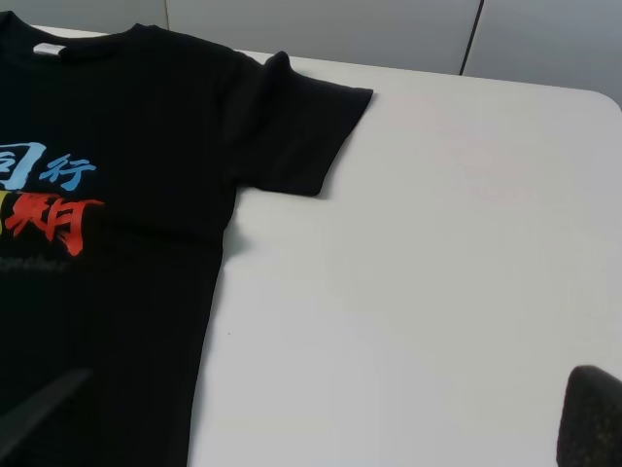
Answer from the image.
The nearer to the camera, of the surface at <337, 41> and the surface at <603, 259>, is the surface at <603, 259>.
